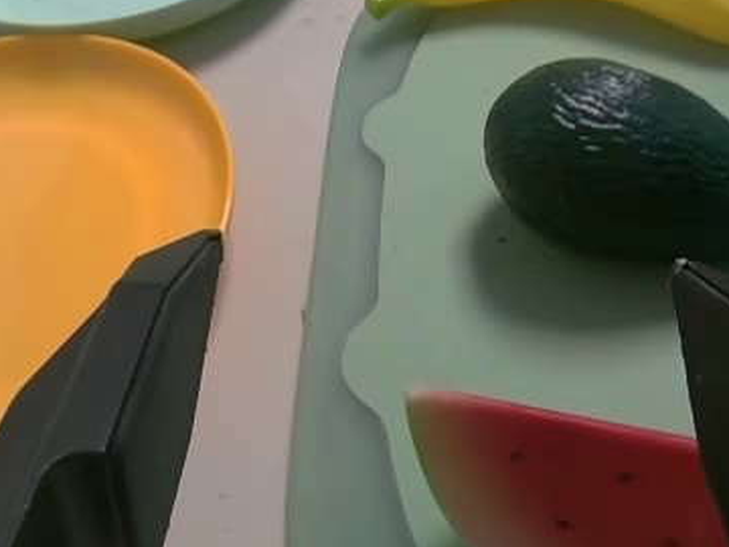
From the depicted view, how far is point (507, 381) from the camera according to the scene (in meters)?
0.24

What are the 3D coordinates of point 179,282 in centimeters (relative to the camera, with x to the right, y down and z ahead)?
(-2.4, 0.1, 10.5)

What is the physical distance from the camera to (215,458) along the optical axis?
0.24 meters

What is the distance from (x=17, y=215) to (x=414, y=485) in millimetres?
183

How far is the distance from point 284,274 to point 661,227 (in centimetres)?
12.4

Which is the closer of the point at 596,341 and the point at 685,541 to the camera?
the point at 685,541

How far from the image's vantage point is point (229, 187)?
10.91 inches

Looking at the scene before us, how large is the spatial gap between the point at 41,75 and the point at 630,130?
0.24 m

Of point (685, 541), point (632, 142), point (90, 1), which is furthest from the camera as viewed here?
point (90, 1)

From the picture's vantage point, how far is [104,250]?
289 mm

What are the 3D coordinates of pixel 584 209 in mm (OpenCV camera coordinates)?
(65, -19, 234)

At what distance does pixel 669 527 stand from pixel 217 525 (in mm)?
129

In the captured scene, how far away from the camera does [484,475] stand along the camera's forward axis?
0.520 ft

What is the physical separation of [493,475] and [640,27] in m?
0.23

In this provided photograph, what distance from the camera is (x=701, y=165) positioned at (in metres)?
0.23

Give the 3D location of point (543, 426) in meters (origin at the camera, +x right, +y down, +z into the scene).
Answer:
(0.033, 0.028, 0.150)

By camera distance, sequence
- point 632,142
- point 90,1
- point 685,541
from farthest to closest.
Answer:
point 90,1 → point 632,142 → point 685,541

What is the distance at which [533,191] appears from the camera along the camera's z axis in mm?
237

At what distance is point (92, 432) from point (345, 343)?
177mm

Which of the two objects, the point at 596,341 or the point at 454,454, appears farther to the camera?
the point at 596,341

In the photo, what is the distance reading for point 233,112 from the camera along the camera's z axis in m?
0.33

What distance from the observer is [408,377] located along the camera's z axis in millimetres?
246

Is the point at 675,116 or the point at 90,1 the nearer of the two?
the point at 675,116
